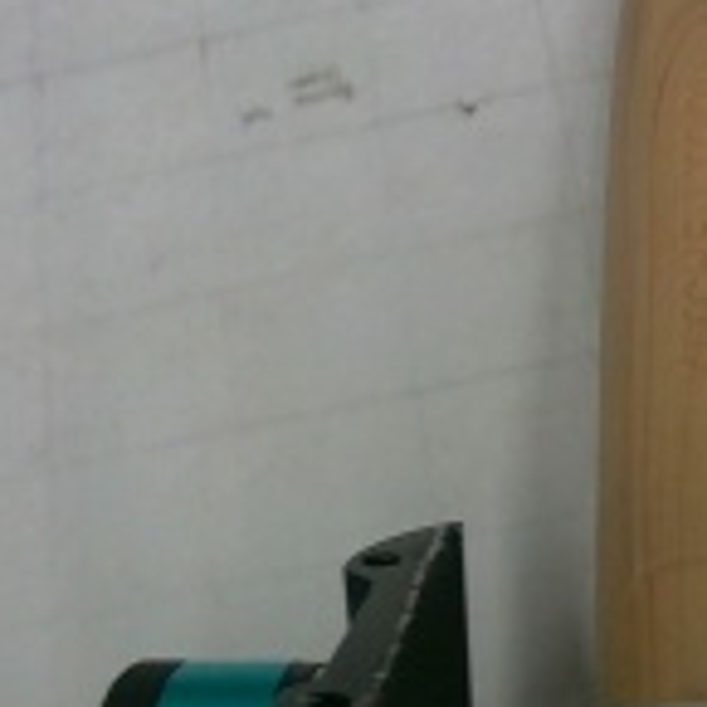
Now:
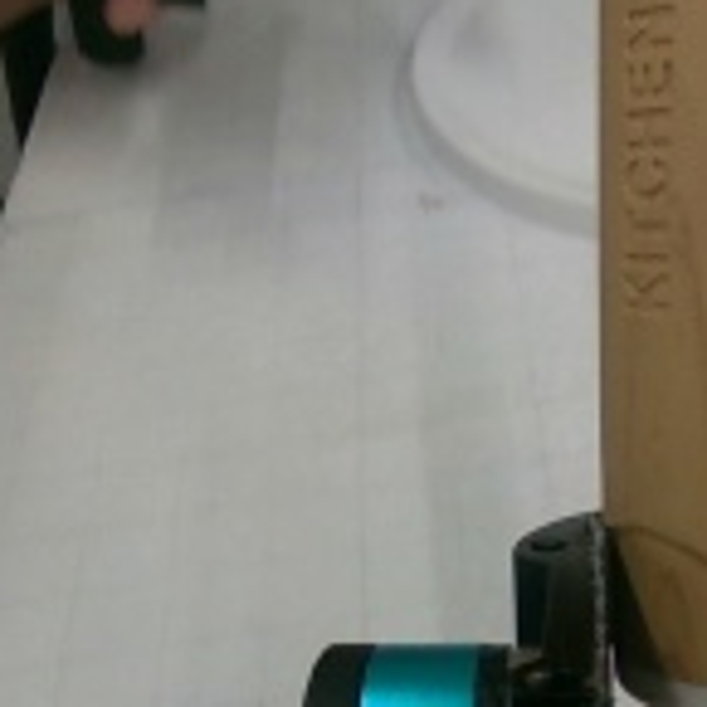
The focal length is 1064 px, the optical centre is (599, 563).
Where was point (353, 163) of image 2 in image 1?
out of view
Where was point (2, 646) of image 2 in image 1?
out of view
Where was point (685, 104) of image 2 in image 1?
moved
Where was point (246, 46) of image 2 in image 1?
out of view
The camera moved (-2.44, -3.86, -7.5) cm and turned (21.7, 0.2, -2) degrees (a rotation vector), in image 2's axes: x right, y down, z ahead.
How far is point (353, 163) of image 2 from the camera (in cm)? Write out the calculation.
Same point in image 1: out of view, so can't triangulate
Depth ~ 36.0 cm
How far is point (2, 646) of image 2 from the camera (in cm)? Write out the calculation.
Same point in image 1: out of view, so can't triangulate
Depth ~ 25.1 cm
